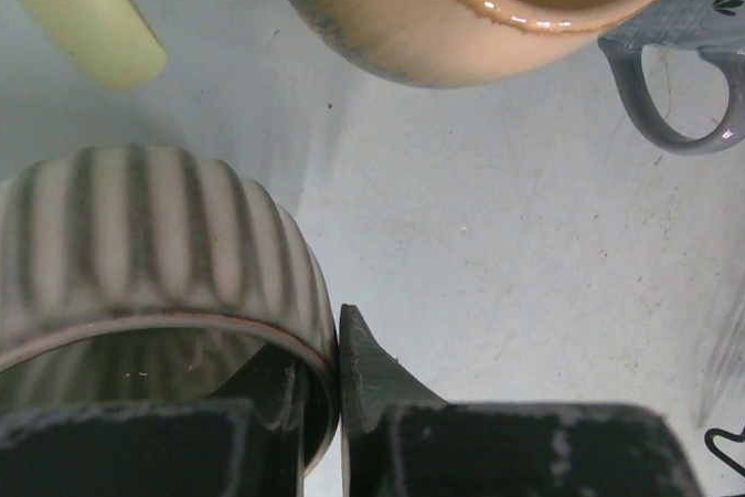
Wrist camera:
How far ahead of the fingertips is the grey mug at 731,25, measured along the gripper's pointing direction? [inches]
=> 2 inches
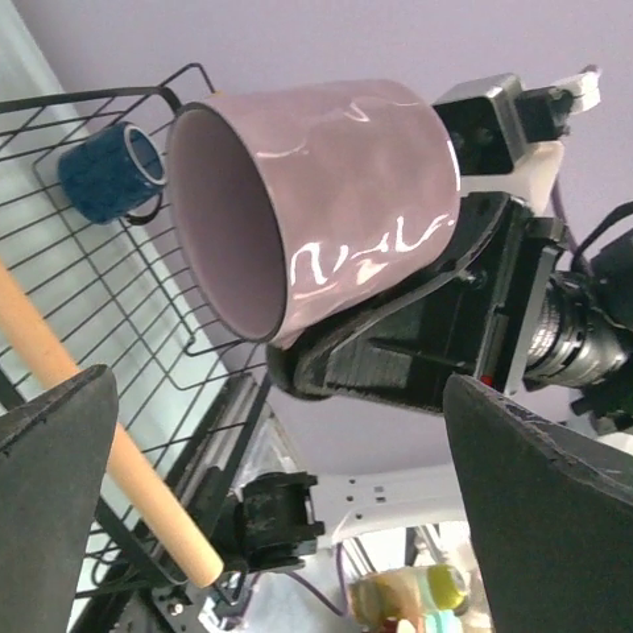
How far ahead of the fingertips is the mauve cup at 314,172, measured along the gripper's pointing direction? [inches]
=> 3 inches
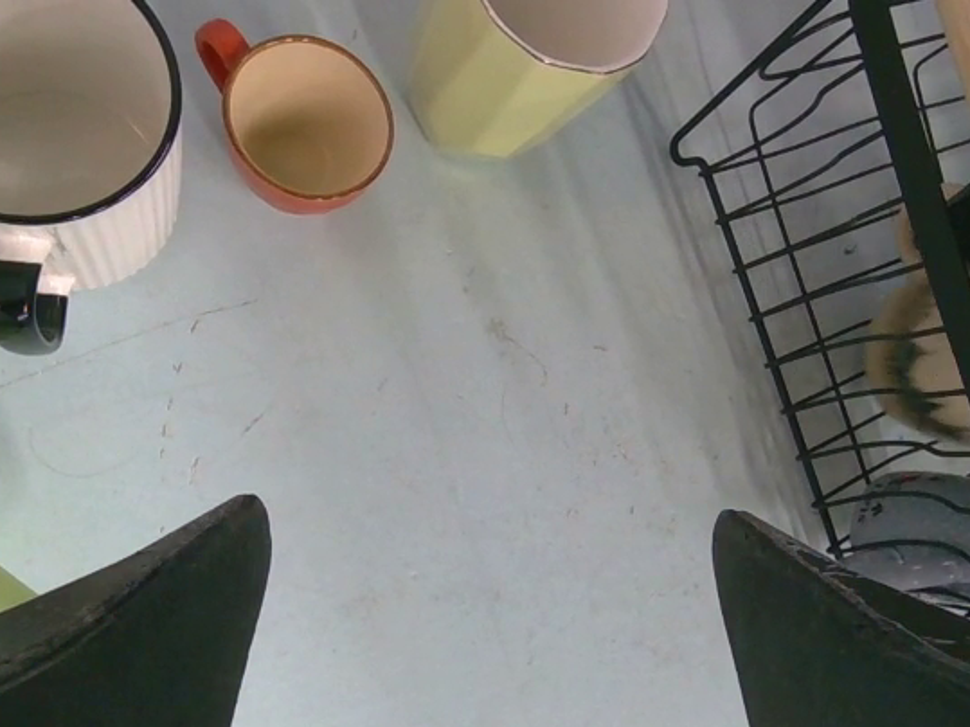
How far ahead of the fingertips is the pale yellow cup at 520,58, measured along the gripper's pointing direction? [inches]
=> 8 inches
